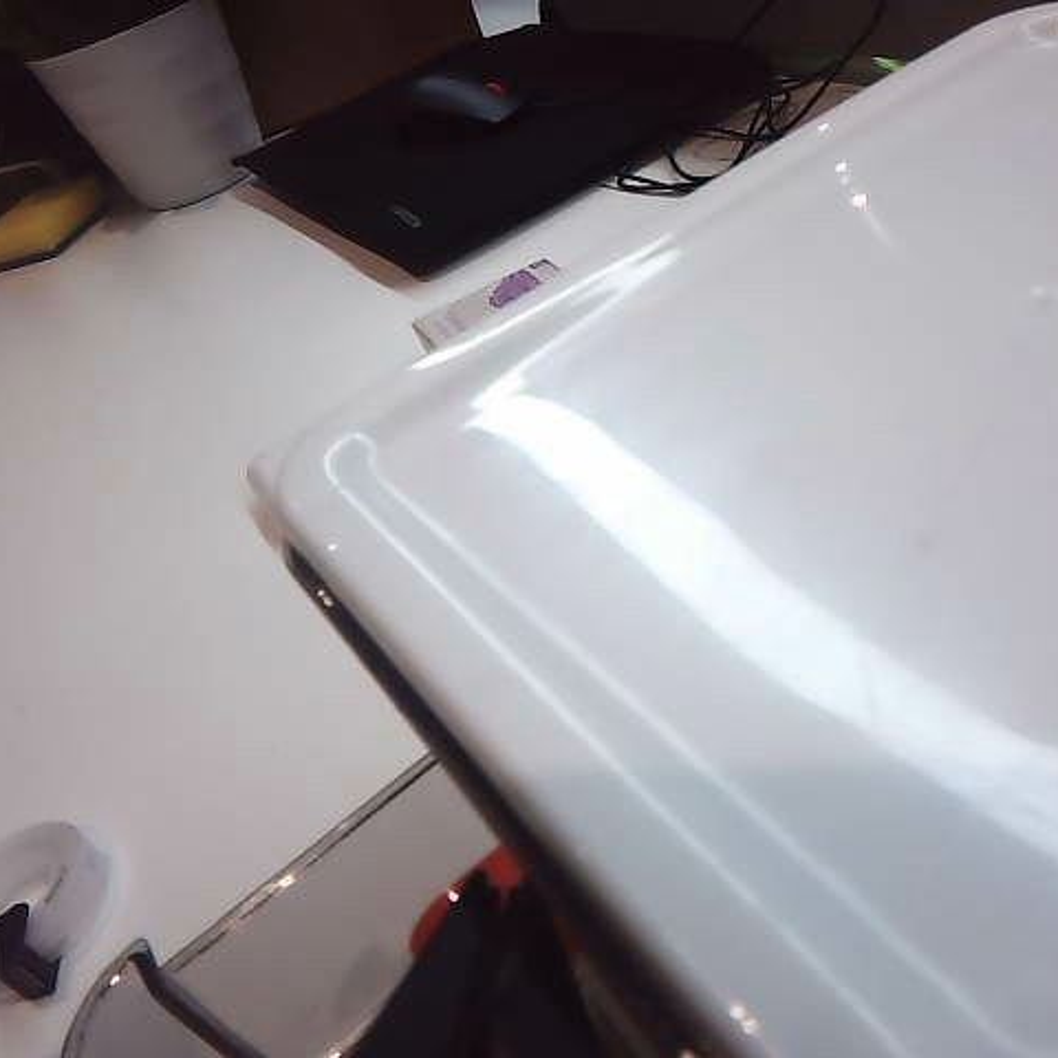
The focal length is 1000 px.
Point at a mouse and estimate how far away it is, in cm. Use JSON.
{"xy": [439, 100], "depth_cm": 69.8}
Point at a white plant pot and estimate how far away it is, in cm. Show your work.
Pixel: (155, 93)
Edges: (89, 140), (241, 81)
Size in pixels = √((241 − 89)² + (140 − 81)²) = 163 px
Actual size ≈ 13.3 cm
Distance from the camera = focal length × actual size / size in pixels = 1000 × 13.3 / 163 = 81.6 cm
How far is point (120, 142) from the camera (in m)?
0.83
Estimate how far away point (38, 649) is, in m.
0.41
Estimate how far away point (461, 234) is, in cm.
58.7
